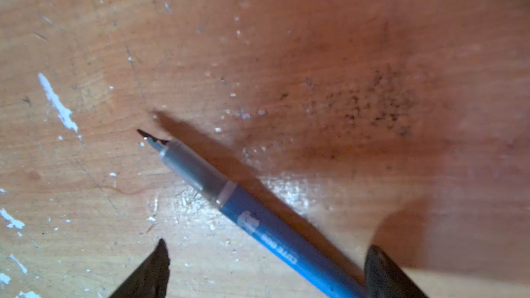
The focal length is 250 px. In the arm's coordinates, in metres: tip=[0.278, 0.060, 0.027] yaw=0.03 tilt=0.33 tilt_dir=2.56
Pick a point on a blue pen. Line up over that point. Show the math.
Blue pen: pixel (266, 229)
Going straight down, the gripper lands at: (266, 252)
Gap right in the image ≈ 0.000 m
Gap up in the image ≈ 0.009 m
Image right, in the arm's axes = (cos(yaw), sin(yaw)) = (cos(0.03), sin(0.03)) = (1.000, 0.030)
Image up, in the arm's axes = (-sin(yaw), cos(yaw)) = (-0.030, 1.000)
Move = gap right × image right + gap up × image up = 0.000 × (1.000, 0.030) + 0.009 × (-0.030, 1.000) = (0.000, 0.009) m
Target = tip + move = (0.278, 0.060) + (0.000, 0.009) = (0.278, 0.069) m
Length of the move = √(0.000² + 0.009²) = 0.009 m
Already lined up (within 0.02 m)? 0.009 < 0.02, so yes
